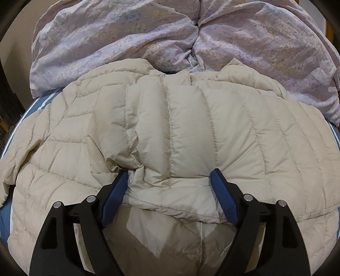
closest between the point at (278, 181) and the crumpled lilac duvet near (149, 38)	point at (278, 181)
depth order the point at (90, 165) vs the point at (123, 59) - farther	point at (123, 59)
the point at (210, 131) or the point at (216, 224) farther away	point at (210, 131)
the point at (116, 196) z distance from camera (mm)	79
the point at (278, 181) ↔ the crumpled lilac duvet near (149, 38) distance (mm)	298
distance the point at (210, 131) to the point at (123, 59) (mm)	212
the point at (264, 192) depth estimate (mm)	86
